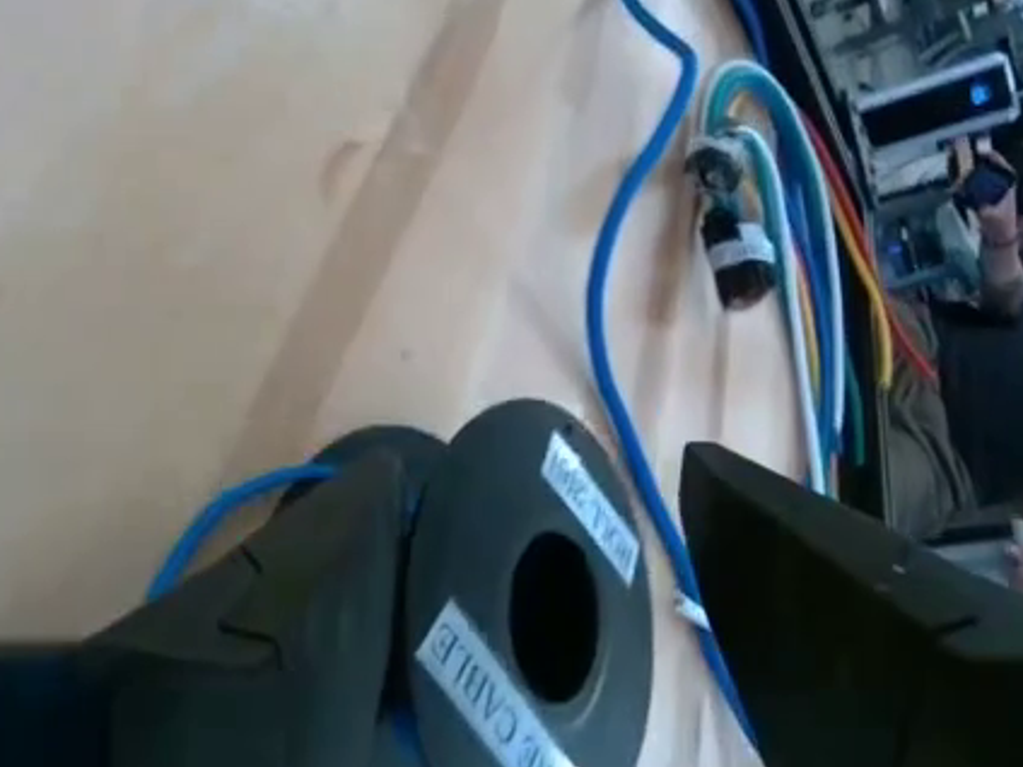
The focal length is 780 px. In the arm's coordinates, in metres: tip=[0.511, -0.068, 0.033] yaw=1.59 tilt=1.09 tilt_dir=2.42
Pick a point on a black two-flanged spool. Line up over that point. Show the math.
Black two-flanged spool: at (529, 594)
Where the gripper would land: (526, 478)
Gap right in the image ≈ 0.008 m
Gap up in the image ≈ -0.016 m
Image right, in the arm's axes = (cos(yaw), sin(yaw)) = (cos(1.59), sin(1.59)) = (-0.019, 1.000)
Image up, in the arm's axes = (-sin(yaw), cos(yaw)) = (-1.000, -0.019)
Move = gap right * image right + gap up * image up = 0.008 * (-0.019, 1.000) + (-0.016) * (-1.000, -0.019) = (0.016, 0.008) m
Target = tip + move = (0.511, -0.068) + (0.016, 0.008) = (0.527, -0.060) m
Length of the move = sqrt(0.016^2 + 0.008^2) = 0.018 m
Lined up to begin with (within 0.02 m)? 0.018 < 0.02, so yes
